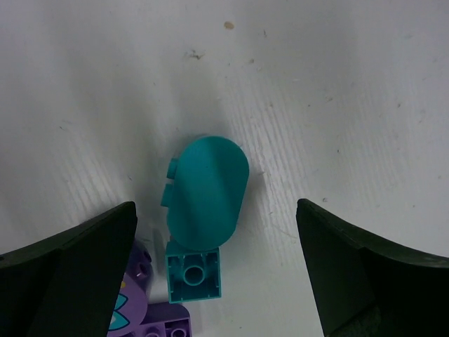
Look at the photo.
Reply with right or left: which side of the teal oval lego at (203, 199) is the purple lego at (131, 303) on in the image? Left.
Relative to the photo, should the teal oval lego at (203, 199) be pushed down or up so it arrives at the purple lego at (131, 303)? Down.
